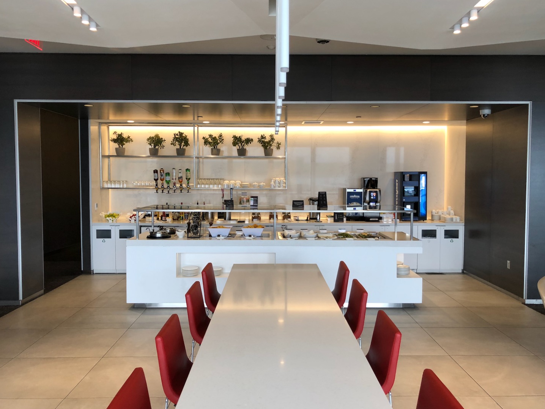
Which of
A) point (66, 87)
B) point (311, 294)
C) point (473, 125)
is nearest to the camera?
point (311, 294)

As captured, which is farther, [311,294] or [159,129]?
[159,129]

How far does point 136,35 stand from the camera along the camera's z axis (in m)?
3.76

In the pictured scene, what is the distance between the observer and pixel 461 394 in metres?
3.14

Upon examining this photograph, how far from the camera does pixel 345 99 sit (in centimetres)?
540

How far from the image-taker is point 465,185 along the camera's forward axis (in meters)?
7.03

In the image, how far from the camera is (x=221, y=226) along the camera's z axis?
5.30 meters

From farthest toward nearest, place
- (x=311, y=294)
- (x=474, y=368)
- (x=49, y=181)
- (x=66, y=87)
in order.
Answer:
(x=49, y=181) > (x=66, y=87) > (x=474, y=368) > (x=311, y=294)

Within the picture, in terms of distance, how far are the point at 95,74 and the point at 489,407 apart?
5.51 metres

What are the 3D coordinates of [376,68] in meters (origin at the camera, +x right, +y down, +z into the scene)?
(1.36, -1.77, 5.36)

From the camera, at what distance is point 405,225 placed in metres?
6.97

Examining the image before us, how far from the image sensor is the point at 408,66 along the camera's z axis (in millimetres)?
5341

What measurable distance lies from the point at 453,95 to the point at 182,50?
3541 millimetres

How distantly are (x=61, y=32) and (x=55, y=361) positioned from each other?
2941 millimetres

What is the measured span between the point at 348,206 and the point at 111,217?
4163 millimetres

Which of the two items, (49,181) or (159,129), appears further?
(49,181)

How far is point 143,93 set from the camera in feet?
17.6

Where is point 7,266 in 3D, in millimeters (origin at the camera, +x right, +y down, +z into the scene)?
(-3440, 804, 5383)

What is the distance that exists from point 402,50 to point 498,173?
238 centimetres

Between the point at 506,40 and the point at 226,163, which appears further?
the point at 226,163

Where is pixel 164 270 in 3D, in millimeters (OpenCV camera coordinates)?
(-1325, 811, 5071)

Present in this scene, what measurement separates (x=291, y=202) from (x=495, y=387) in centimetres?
488

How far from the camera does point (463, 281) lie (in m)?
6.54
